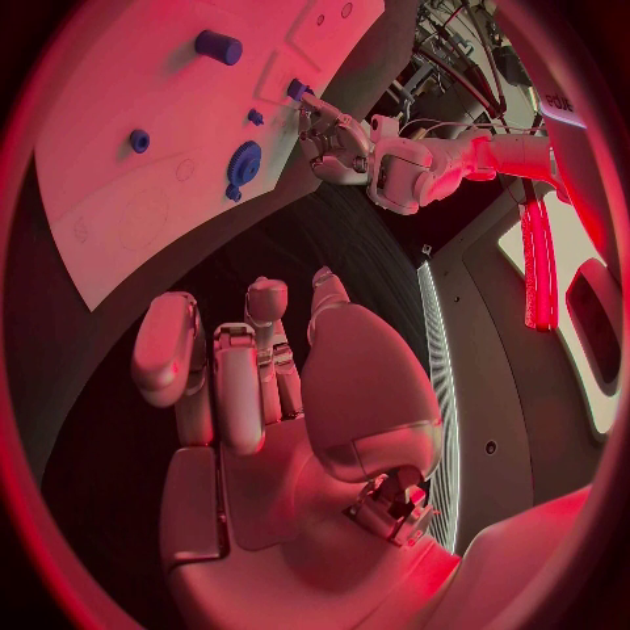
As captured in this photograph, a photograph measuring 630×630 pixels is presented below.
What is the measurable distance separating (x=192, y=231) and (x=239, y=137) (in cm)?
13.7

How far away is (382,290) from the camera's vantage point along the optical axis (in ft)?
4.922

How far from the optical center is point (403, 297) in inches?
73.66

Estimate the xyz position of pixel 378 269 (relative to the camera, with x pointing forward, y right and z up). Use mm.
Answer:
(1577, 646, 341)

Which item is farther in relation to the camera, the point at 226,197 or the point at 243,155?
the point at 226,197

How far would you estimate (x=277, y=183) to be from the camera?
1.277ft

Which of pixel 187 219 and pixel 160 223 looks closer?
pixel 160 223

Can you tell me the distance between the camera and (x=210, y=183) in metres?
0.193

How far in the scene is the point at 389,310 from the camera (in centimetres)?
148.5

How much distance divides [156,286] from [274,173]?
299 mm

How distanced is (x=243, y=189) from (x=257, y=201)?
0.097 metres

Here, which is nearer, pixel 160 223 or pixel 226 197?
pixel 160 223

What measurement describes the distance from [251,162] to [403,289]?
2.119 meters

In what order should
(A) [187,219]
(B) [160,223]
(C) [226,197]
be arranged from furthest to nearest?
(C) [226,197]
(A) [187,219]
(B) [160,223]

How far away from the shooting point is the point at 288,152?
1.040ft

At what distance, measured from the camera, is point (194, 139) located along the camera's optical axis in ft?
0.405

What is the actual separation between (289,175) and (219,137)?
11.61 inches

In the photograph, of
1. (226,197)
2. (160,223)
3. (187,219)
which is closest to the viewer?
(160,223)

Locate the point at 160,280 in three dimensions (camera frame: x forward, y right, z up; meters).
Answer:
(0.218, -0.238, 0.044)

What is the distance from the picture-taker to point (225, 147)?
0.169 meters

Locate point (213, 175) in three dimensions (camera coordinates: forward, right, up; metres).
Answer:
(0.187, -0.130, 0.150)

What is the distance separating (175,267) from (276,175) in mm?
265

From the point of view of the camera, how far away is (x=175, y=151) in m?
0.113
